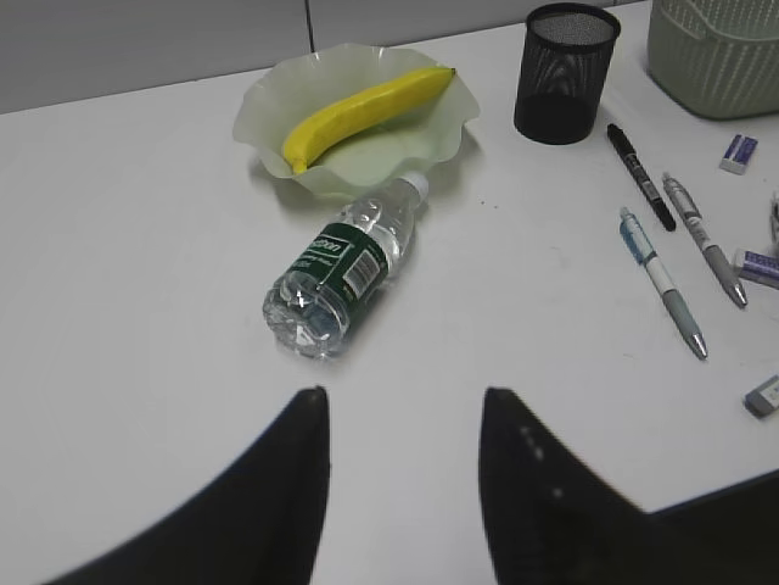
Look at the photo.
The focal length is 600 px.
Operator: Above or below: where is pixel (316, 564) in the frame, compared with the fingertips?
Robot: Below.
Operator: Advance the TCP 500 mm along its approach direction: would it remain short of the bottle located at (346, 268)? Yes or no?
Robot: No.
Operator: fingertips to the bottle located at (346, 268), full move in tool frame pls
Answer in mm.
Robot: 33 mm to the left / 64 mm down / 267 mm forward.
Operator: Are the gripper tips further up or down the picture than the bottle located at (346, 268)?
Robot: Down.
